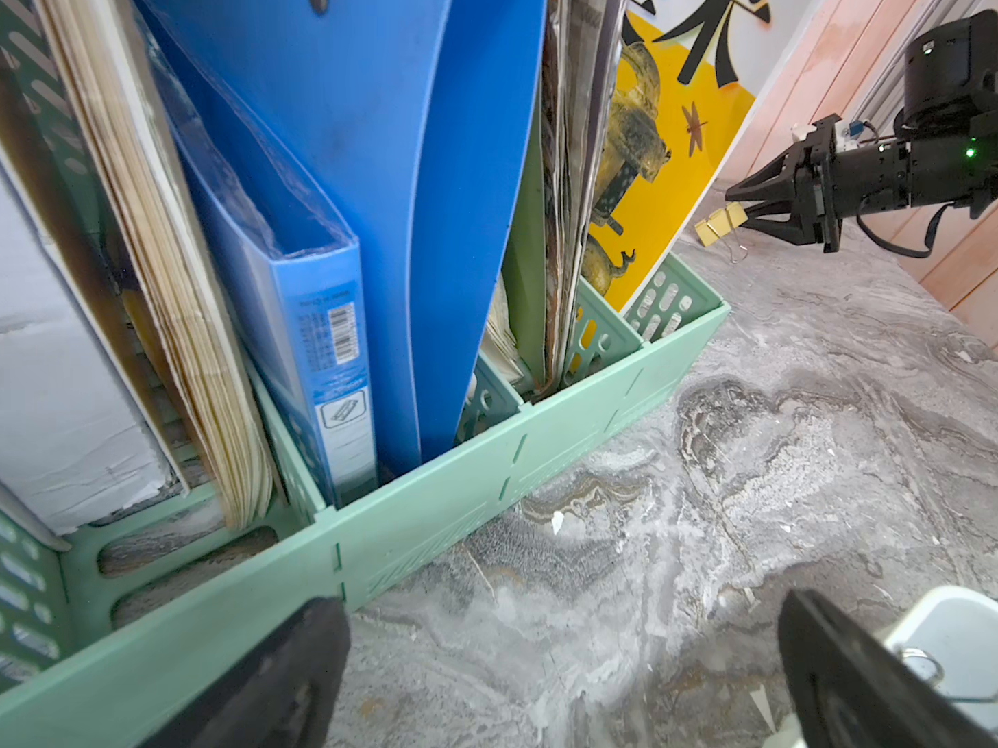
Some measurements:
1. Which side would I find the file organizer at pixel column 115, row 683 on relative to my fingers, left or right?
Left, that's it.
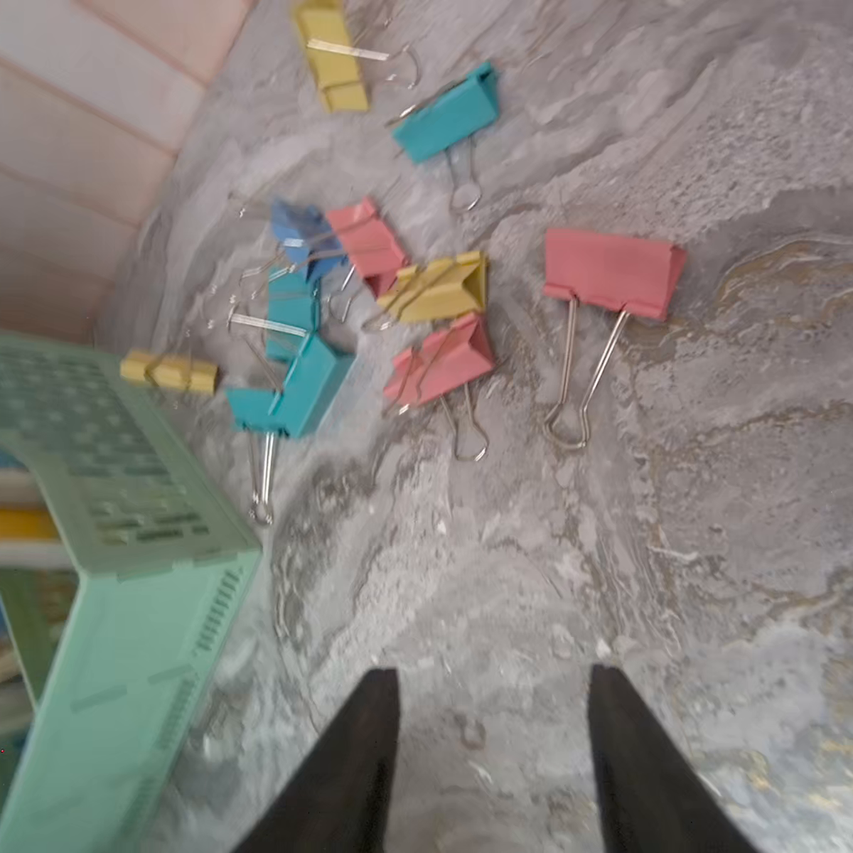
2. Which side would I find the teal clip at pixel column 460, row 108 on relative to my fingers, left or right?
Left, that's it.
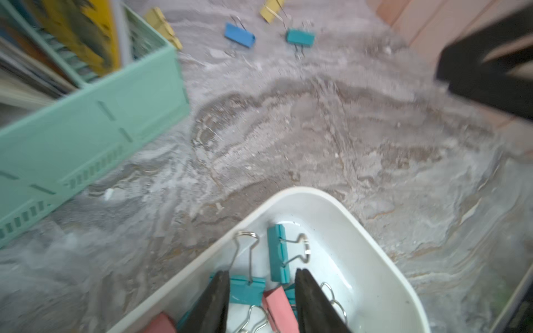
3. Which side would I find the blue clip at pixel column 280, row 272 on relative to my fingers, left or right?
Right, that's it.
